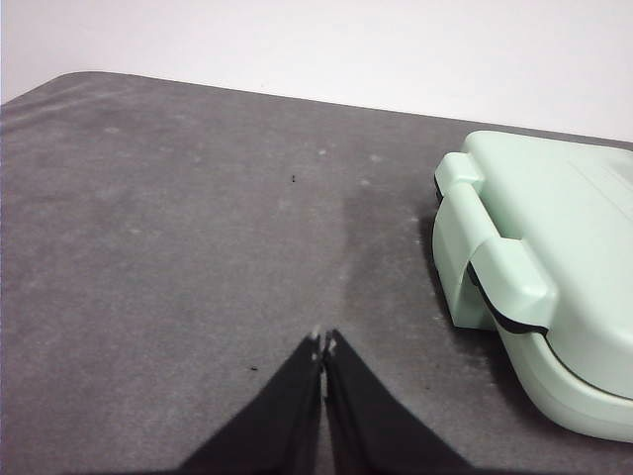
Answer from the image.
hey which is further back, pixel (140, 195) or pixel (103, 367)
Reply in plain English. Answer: My answer is pixel (140, 195).
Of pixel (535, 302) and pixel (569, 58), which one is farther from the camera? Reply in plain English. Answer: That's pixel (569, 58).
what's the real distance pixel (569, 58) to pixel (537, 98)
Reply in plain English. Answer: Estimated: 66 millimeters.
